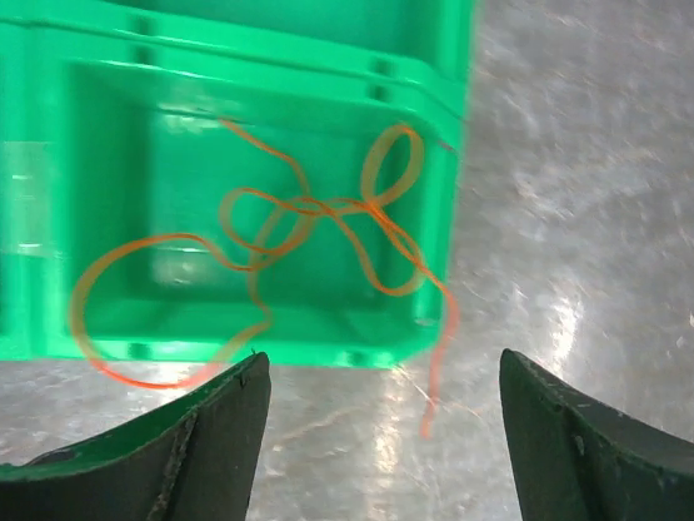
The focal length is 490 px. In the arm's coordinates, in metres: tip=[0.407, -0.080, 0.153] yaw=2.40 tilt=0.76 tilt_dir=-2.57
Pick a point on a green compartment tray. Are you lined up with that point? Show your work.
Green compartment tray: at (145, 163)
Spot straight below the gripper: (330, 305)
Offset right in the picture ≈ -0.094 m
Offset up in the picture ≈ 0.077 m
Picture right, in the arm's axes = (cos(yaw), sin(yaw)) = (cos(2.40), sin(2.40)) = (-0.737, 0.675)
Picture up, in the arm's axes = (-sin(yaw), cos(yaw)) = (-0.675, -0.737)
Move = offset right · picture right + offset up · picture up = -0.094 · (-0.737, 0.675) + 0.077 · (-0.675, -0.737) = (0.017, -0.120) m
Goal = tip + move = (0.407, -0.080) + (0.017, -0.120) = (0.424, -0.200) m
Distance to move = √(0.017² + (-0.120)²) = 0.121 m
Lined up (within 0.02 m)? 0.121 ≥ 0.02, so no
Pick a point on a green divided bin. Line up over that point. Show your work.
Green divided bin: at (5, 49)
Spot straight below the gripper: (330, 305)
Offset right in the picture ≈ -0.118 m
Offset up in the picture ≈ 0.104 m
Picture right, in the arm's axes = (cos(yaw), sin(yaw)) = (cos(2.40), sin(2.40)) = (-0.737, 0.675)
Picture up, in the arm's axes = (-sin(yaw), cos(yaw)) = (-0.675, -0.737)
Move = offset right · picture right + offset up · picture up = -0.118 · (-0.737, 0.675) + 0.104 · (-0.675, -0.737) = (0.017, -0.156) m
Goal = tip + move = (0.407, -0.080) + (0.017, -0.156) = (0.424, -0.236) m
Distance to move = √(0.017² + (-0.156)²) = 0.157 m
Lined up to begin with (within 0.02 m)? 0.157 ≥ 0.02, so no
